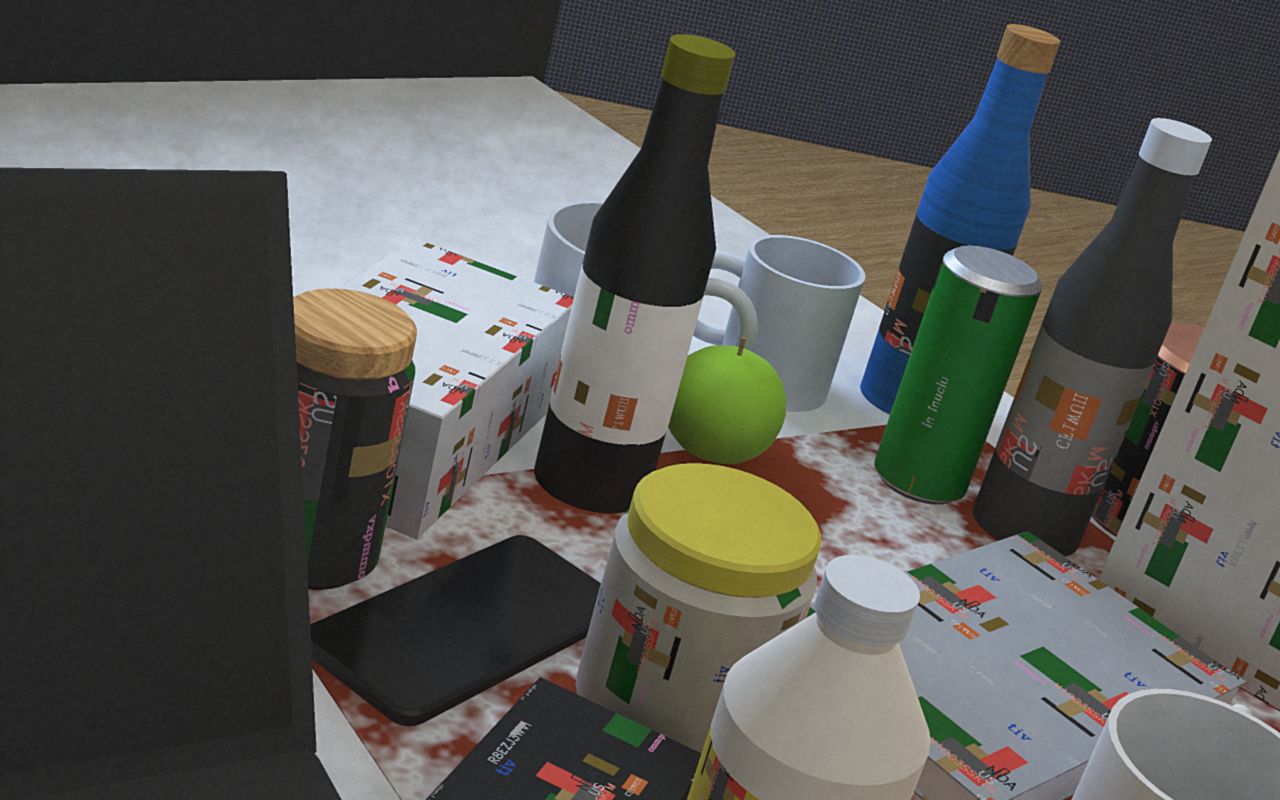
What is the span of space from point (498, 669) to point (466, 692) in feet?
0.07

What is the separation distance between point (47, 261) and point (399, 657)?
0.22m

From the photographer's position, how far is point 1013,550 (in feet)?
2.93

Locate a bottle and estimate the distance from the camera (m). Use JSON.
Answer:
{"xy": [638, 295], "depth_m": 0.815}

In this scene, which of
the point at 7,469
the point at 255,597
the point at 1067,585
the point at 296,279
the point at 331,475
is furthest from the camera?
the point at 296,279

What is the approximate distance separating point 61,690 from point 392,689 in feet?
0.46

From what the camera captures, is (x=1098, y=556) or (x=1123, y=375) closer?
(x=1123, y=375)

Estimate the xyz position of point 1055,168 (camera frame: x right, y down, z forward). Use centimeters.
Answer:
(82.1, -45.8, 349.2)

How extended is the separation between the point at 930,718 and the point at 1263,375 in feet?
0.77

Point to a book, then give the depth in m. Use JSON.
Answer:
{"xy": [1031, 669], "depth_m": 0.799}

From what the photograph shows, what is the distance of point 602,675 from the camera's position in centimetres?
70.6

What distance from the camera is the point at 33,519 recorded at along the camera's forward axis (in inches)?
23.59

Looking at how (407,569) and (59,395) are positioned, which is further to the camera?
(407,569)

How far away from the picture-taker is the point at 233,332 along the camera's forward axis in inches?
25.04

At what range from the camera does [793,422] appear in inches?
39.67

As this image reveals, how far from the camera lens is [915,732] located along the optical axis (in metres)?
0.55

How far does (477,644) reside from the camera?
739 mm

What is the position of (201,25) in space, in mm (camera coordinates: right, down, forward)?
(-308, -263, 1243)

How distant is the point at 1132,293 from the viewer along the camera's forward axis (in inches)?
34.23
